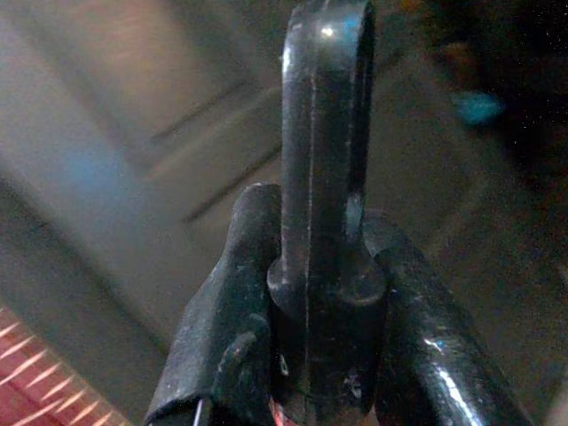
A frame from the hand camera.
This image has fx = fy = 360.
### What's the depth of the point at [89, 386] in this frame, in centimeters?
43.6 cm

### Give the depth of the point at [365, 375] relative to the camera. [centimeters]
6.6 cm

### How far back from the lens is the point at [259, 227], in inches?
2.9 in

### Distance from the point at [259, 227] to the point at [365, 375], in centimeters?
3.5 cm

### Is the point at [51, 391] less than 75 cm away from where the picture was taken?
Yes

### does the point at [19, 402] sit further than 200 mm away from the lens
Yes

